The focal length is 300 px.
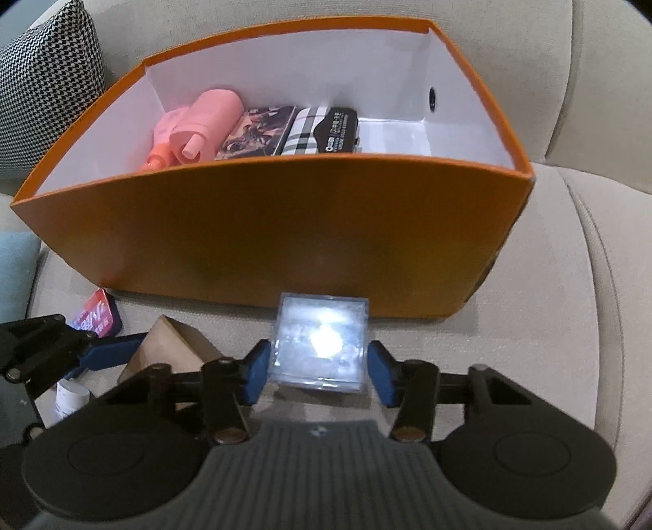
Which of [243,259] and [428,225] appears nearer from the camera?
[428,225]

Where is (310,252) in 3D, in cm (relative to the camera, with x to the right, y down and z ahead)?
(-0.5, -0.9, 12.9)

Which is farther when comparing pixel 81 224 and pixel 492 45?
pixel 492 45

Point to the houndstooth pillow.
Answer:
[49,82]

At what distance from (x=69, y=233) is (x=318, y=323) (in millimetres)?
164

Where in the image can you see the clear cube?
[320,343]

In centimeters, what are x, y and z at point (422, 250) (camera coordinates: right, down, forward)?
(4.1, -0.9, 11.8)

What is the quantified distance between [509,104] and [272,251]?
0.281m

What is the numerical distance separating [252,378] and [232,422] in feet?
0.105

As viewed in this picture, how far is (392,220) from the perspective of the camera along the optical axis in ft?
0.340

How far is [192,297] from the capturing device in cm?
19.8

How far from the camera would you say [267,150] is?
22.6 centimetres

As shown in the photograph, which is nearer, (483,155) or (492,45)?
(483,155)

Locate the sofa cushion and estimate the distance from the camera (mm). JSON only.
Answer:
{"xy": [530, 326], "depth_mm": 178}

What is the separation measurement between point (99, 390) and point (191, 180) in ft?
0.736

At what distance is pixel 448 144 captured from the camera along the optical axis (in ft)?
0.596

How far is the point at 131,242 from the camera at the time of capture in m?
0.139

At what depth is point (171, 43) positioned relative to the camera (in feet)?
0.712

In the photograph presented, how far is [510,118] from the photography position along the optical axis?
0.238m

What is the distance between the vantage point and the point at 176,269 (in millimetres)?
161
